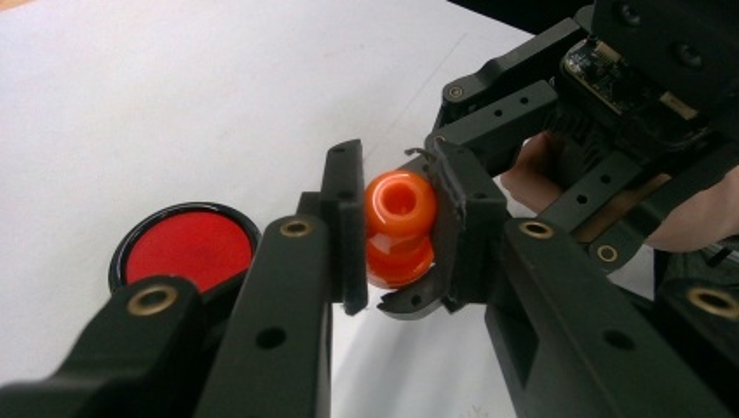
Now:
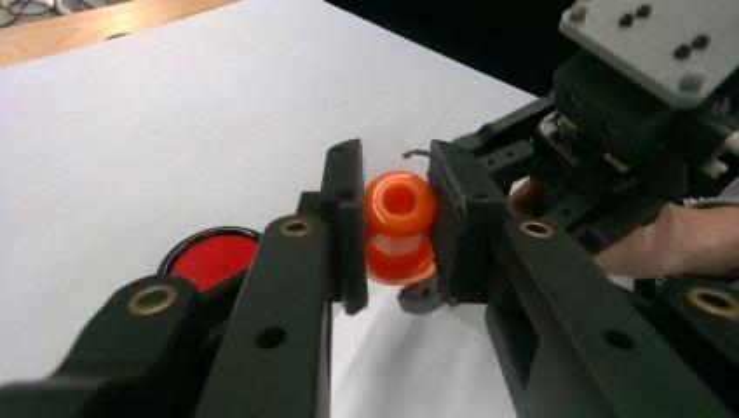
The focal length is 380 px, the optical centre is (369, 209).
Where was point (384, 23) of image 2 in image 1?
out of view
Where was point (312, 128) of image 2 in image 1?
[292, 85]
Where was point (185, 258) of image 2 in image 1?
[146, 239]
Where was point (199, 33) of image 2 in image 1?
out of view
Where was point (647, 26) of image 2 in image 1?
out of view
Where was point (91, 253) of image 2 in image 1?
[38, 240]
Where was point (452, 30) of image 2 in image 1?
out of view
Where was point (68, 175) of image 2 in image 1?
[10, 151]
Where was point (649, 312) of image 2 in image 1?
on the gripper
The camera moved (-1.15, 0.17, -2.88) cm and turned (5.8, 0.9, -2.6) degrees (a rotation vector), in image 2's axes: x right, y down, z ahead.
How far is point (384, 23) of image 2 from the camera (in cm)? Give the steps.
Same point in image 1: out of view, so can't triangulate
Depth by eye ≈ 62.6 cm
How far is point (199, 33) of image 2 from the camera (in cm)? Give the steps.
Same point in image 1: out of view, so can't triangulate
Depth by eye ≈ 39.2 cm
